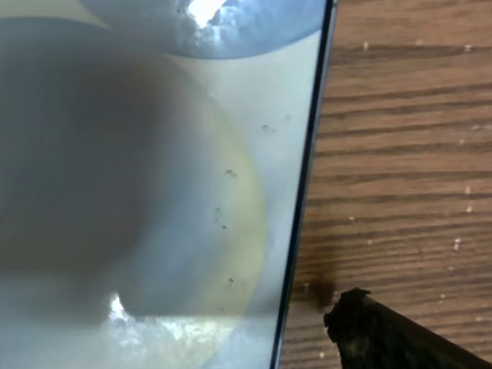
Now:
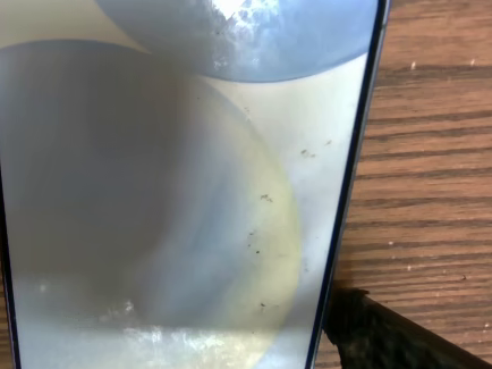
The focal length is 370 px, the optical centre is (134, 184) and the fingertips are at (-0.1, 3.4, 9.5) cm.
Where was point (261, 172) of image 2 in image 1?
[225, 147]
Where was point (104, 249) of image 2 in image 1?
[80, 238]
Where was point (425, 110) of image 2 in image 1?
[379, 89]
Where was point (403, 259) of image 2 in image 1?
[364, 234]
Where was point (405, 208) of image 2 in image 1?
[364, 184]
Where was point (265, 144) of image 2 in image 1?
[229, 120]
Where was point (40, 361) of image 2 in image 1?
[15, 363]
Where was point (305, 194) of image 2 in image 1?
[268, 169]
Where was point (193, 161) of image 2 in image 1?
[161, 139]
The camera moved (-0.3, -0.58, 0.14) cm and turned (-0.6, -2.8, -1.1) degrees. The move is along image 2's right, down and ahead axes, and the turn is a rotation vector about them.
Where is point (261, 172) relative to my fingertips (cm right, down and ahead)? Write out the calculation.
Same point in image 1: (225, 147)
Lens distortion: small
Corrected for the turn = (225, 147) rotated by (0.6, 2.8, 1.1) degrees = (245, 145)
Shift in y = 145 - 172 = -27 px
Pixels from centre = 145 - 184 = -39 px
Depth = (focal length * move down - pixels from centre * move ahead) / shift = (370 * (-0.58) - (-39) * 0.14) / (-27) = (-214.6 - (-5.46)) / (-27) = -209.14 / (-27) = 7.7 cm
Right of the camera = (x - centre x) * depth / focal length = (261 - 134) * 7.7 / 370 = 2.6 cm
Down from the camera = (y - centre y) * depth / focal length = (172 - 184) * 7.7 / 370 = -0.2 cm
Offset = (right, down, depth) - fingertips = (2.6, -0.2, 7.7) - (-0.1, 3.4, 9.5) = (2.7, -3.6, -1.8) cm
Between the fingers? no
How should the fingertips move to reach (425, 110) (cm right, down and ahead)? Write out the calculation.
Same point in image 1: (379, 89)
Lens distortion: small
Corrected for the turn = (379, 89) rotated by (0.6, 2.8, 1.1) degrees = (409, 87)
Shift in y = 87 - 110 = -23 px
Pixels from centre = 87 - 184 = -97 px
Depth = (focal length * move down - pixels from centre * move ahead) / shift = (370 * (-0.58) - (-97) * 0.14) / (-23) = (-214.6 - (-13.58)) / (-23) = -201.02 / (-23) = 8.7 cm
Right of the camera = (x - centre x) * depth / focal length = (425 - 134) * 8.7 / 370 = 6.8 cm
Down from the camera = (y - centre y) * depth / focal length = (110 - 184) * 8.7 / 370 = -1.7 cm
Offset = (right, down, depth) - fingertips = (6.8, -1.7, 8.7) - (-0.1, 3.4, 9.5) = (6.9, -5.1, -0.8) cm
Between the fingers? no
